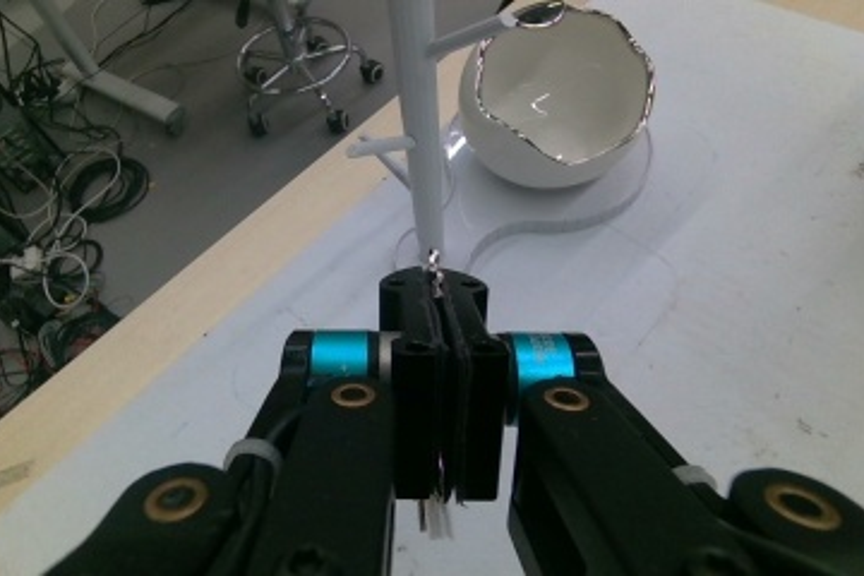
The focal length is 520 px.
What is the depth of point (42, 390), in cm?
41.8
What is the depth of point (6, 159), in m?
1.361
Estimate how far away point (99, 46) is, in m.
1.779
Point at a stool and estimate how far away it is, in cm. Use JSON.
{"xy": [291, 56], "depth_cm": 138.2}
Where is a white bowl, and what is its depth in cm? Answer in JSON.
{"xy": [558, 80], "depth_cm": 41.0}
